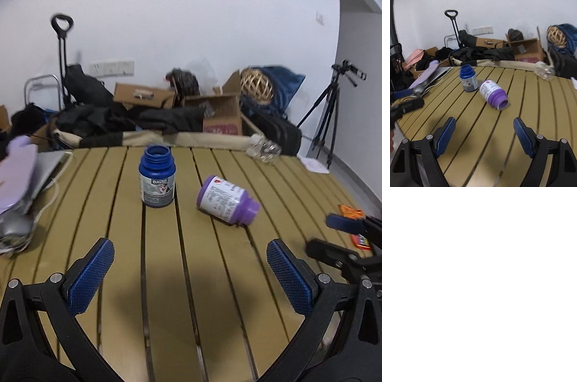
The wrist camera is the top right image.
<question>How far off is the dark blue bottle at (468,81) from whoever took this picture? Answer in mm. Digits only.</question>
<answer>338</answer>
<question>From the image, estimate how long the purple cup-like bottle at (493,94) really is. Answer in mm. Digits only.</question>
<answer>108</answer>
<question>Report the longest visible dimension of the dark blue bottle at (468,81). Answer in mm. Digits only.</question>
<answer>108</answer>
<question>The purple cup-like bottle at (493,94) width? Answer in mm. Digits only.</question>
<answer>61</answer>
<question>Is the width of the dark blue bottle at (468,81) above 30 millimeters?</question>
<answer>yes</answer>
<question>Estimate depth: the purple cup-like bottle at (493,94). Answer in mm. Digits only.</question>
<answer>262</answer>
